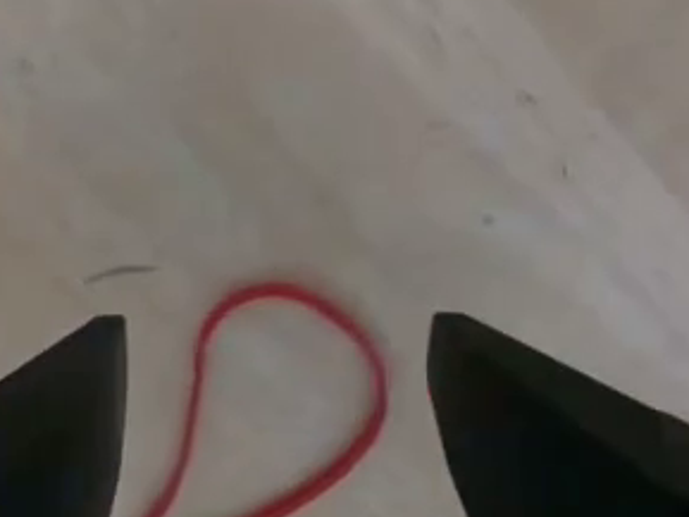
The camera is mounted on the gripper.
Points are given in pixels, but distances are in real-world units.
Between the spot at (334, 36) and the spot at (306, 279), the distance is 44 millimeters.
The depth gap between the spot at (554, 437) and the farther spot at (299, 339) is 69 millimeters.
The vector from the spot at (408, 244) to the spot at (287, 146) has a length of 29 millimeters.
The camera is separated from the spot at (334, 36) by 133 millimeters.
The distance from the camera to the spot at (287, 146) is 137 millimeters.
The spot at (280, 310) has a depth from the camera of 146 millimeters.
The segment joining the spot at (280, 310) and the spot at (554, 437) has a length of 74 millimeters.
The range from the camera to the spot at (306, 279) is 145 millimeters.
